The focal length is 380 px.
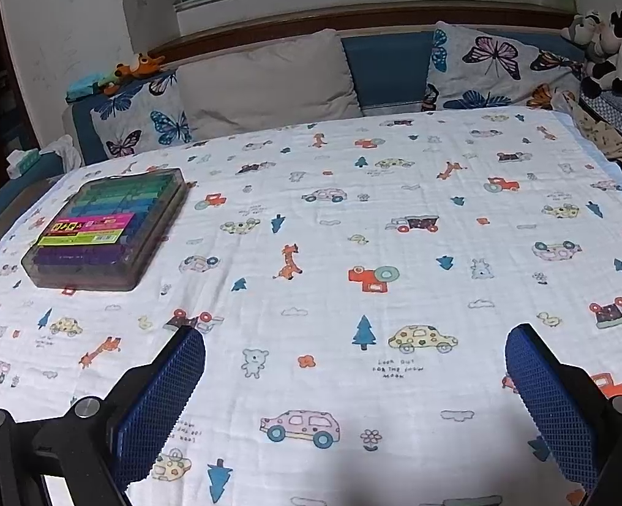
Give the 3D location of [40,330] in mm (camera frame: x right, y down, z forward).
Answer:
(-313, 95, 347)

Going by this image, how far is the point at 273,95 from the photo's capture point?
1140mm

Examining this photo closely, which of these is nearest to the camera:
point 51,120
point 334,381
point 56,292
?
point 334,381

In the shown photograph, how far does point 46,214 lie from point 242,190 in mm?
413

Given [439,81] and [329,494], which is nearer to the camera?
[329,494]

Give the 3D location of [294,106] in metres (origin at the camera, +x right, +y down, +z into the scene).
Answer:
(-0.059, -0.469, 1.151)

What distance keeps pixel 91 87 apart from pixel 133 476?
1729 millimetres

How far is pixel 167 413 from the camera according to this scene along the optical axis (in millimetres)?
88

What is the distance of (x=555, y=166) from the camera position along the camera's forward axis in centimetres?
41.9

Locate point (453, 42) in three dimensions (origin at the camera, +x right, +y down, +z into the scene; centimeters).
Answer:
(47.0, -71.0, 106.7)

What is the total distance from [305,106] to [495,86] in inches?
25.42

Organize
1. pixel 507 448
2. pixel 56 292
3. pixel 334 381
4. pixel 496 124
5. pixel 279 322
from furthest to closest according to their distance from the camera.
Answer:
pixel 496 124 > pixel 56 292 > pixel 279 322 > pixel 334 381 > pixel 507 448

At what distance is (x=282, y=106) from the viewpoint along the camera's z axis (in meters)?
1.150

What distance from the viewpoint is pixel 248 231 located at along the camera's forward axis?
425 mm

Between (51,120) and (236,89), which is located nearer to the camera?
(236,89)

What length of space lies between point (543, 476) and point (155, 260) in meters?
0.423

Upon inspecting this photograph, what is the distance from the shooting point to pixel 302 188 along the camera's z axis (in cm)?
47.4

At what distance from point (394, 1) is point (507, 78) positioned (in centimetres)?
94.3

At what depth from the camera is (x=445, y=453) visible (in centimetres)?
20.2

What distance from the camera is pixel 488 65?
1047mm

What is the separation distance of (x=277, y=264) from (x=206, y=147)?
370mm

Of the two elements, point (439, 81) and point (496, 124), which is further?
point (439, 81)

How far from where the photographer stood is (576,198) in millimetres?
361
